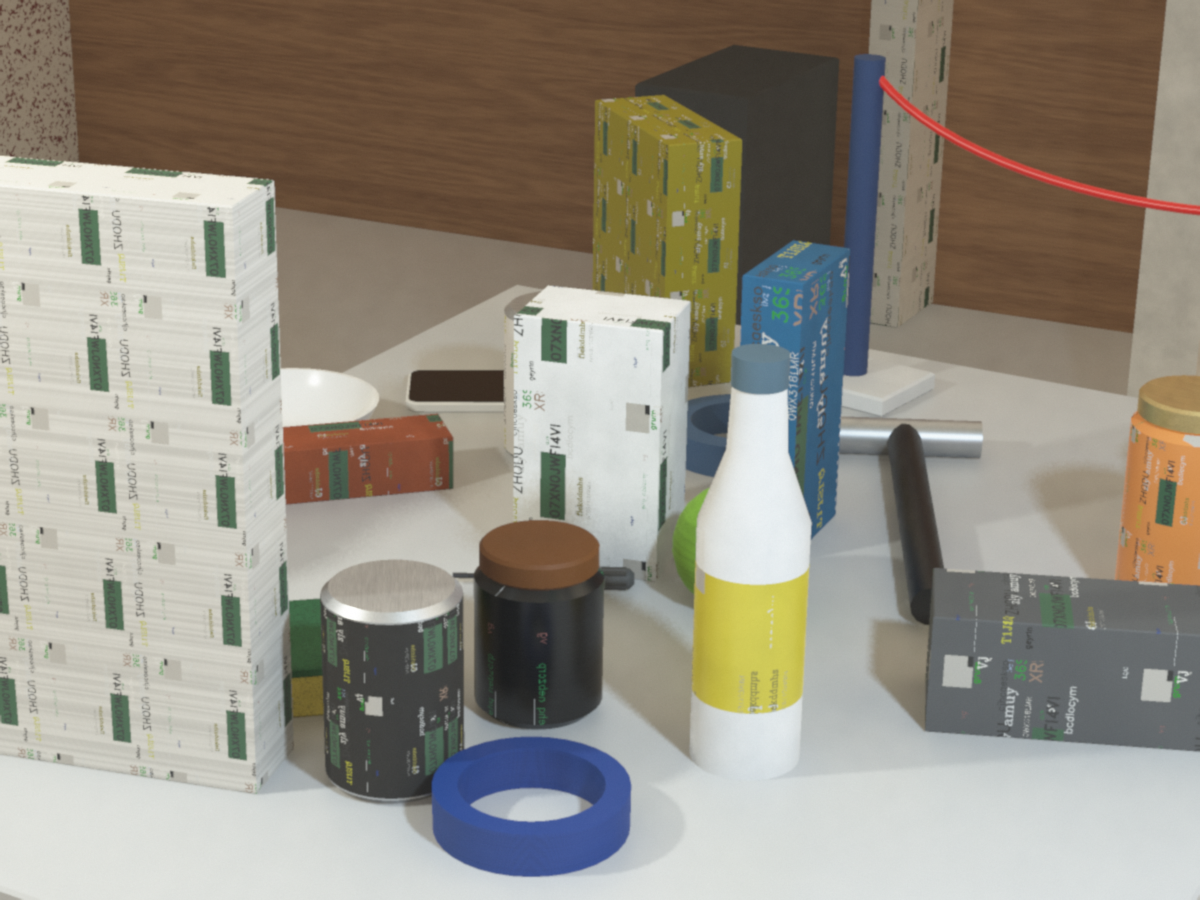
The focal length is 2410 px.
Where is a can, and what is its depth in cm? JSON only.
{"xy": [391, 677], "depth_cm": 122.5}
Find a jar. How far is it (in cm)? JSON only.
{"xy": [538, 624], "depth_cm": 130.5}
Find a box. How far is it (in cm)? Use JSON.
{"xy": [670, 218], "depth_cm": 180.3}
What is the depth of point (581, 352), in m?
1.480
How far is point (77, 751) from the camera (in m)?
1.284
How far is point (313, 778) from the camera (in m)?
1.280
